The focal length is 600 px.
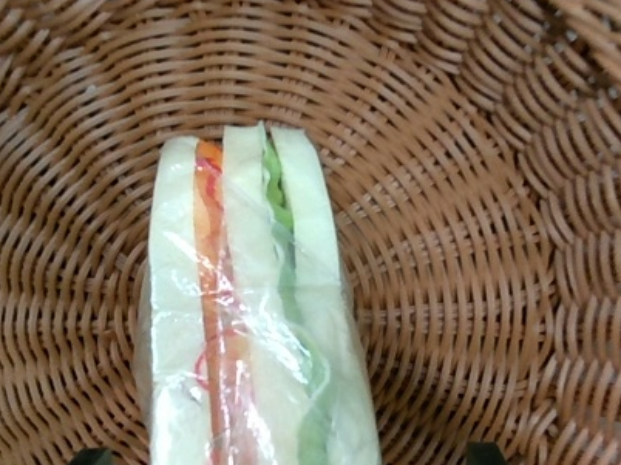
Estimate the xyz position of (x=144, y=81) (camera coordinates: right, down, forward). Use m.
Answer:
(-0.057, -0.052, 0.210)

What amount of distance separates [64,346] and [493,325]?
154 millimetres

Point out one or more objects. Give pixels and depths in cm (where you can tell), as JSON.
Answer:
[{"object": "round reddish-brown wicker basket", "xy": [558, 164], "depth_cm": 18.3}, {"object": "clear-wrapped sandwich", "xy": [252, 380]}]

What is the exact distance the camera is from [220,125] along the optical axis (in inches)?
8.41

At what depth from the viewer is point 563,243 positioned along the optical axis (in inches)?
7.46

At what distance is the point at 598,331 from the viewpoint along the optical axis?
7.16 inches

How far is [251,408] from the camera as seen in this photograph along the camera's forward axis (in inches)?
5.09

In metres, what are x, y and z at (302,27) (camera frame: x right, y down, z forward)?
(-0.003, -0.069, 0.201)

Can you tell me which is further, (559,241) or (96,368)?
(96,368)

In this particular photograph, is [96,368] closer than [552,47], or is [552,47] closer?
[552,47]

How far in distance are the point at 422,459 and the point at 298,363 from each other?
10.0 cm

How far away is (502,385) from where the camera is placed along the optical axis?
202mm

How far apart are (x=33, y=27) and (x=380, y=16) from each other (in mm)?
112

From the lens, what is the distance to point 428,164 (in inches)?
7.97

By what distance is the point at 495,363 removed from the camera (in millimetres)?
202

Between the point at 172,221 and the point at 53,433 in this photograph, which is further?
the point at 53,433

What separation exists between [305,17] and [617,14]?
0.314ft

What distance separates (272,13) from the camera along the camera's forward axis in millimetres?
201
